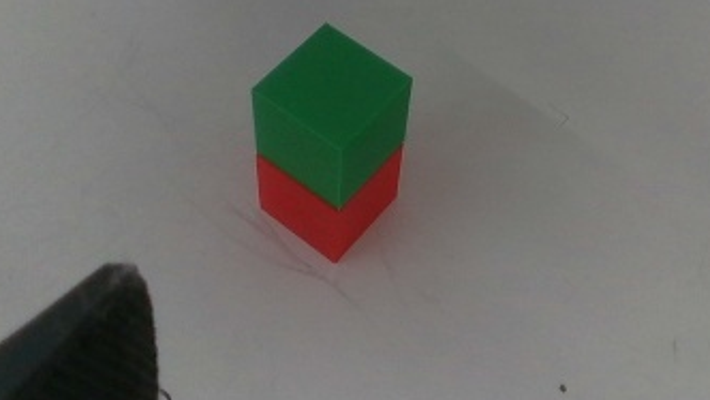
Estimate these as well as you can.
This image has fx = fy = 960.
The green cube lies to the gripper's left.
Only counting the approach direction, the green cube is forward of the fingertip plane by 10.8 inches.
